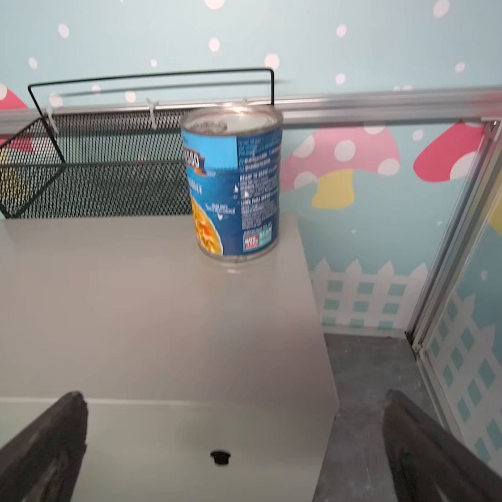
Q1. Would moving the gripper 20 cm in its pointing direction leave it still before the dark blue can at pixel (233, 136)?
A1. no

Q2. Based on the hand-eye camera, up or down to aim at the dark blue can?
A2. up

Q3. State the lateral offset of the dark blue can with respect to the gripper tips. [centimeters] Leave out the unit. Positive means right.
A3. 0.3

